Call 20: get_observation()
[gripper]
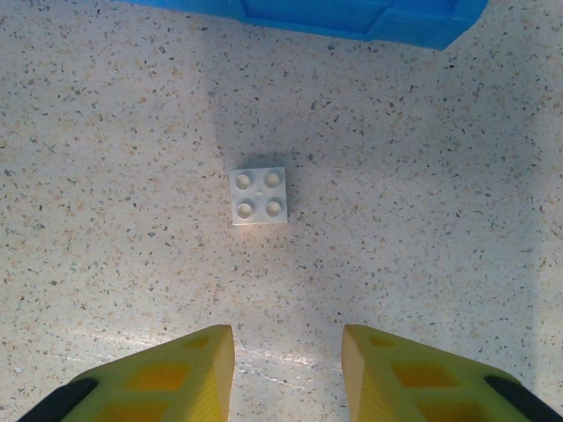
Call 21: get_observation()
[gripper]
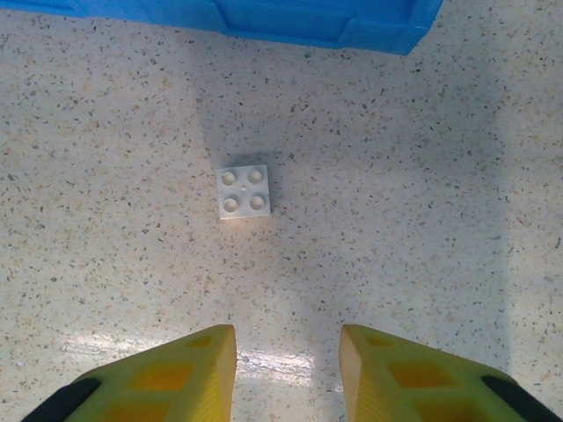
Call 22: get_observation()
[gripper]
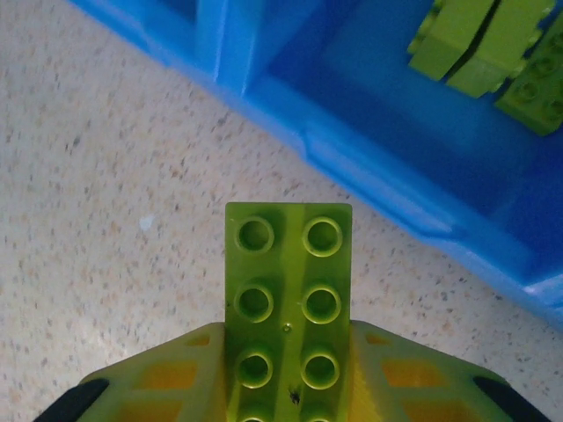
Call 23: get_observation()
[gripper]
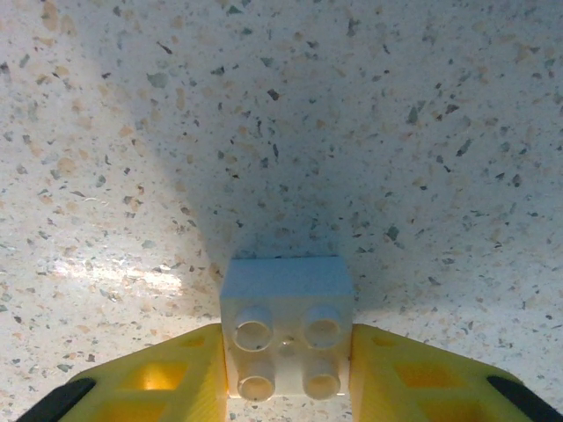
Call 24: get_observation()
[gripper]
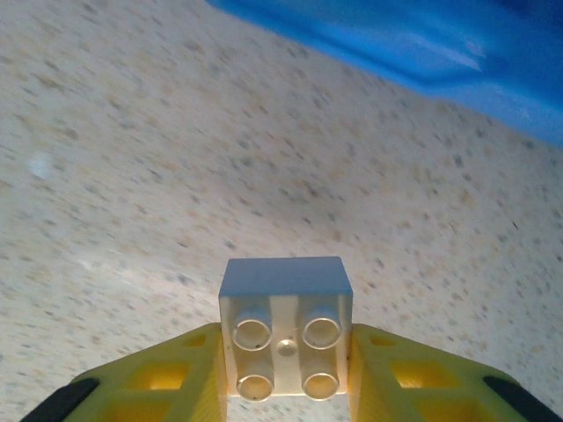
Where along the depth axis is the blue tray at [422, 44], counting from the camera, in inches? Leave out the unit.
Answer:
3.1
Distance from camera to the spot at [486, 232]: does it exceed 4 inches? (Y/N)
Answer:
Y.
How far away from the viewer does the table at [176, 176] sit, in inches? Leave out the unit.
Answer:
5.4
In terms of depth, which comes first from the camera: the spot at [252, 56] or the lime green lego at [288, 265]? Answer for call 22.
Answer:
lime green lego at [288, 265]
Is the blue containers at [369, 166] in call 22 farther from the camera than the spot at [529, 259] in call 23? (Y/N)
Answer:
Y.
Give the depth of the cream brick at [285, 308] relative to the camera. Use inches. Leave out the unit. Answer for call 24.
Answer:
3.2
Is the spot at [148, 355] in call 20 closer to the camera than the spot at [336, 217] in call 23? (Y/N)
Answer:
Y.
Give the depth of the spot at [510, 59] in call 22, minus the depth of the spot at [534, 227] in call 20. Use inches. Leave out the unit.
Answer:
-2.4
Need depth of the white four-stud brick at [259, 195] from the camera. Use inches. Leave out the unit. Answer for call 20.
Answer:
7.6
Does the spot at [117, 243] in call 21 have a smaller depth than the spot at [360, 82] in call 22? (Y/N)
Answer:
N.
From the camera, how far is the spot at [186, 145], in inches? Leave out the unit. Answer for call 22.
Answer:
7.6
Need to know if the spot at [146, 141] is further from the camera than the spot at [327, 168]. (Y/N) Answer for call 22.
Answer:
Y.
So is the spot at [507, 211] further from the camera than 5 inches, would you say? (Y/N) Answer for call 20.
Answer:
Y.
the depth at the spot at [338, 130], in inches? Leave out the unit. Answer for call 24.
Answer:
5.2
